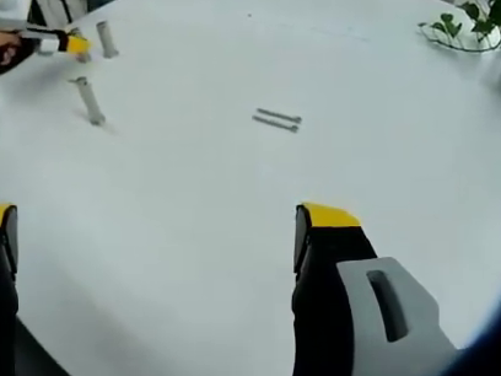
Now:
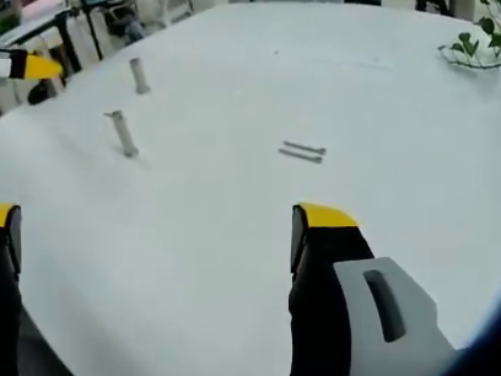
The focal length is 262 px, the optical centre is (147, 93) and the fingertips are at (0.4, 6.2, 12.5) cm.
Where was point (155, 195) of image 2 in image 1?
[124, 166]
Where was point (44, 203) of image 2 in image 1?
[13, 176]
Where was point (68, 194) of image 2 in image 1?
[35, 167]
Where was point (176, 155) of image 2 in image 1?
[144, 122]
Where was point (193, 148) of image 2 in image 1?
[162, 114]
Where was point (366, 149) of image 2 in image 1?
[344, 121]
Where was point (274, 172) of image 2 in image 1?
[247, 142]
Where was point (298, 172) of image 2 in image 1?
[274, 142]
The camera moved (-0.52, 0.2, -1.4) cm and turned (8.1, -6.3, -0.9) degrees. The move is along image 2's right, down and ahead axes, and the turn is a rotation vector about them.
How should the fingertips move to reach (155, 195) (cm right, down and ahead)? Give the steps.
Same point in image 1: (124, 166)
Lens distortion: too large to triangulate
Estimated depth: about 25.8 cm
Right of the camera: about 0.8 cm
Down from the camera: about 10.6 cm
Offset = (right, down, depth) - fingertips = (0.8, 10.6, 25.8) - (0.4, 6.2, 12.5) = (0.4, 4.4, 13.3) cm
Between the fingers? no
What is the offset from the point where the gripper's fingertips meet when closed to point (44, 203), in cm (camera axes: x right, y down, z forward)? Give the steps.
Same point in image 1: (13, 176)
Lens distortion: too large to triangulate
Estimated depth: about 28.2 cm
Right of the camera: about -12.6 cm
Down from the camera: about 13.4 cm
Offset = (right, down, depth) - fingertips = (-12.6, 13.4, 28.2) - (0.4, 6.2, 12.5) = (-13.0, 7.2, 15.7) cm
Between the fingers? no
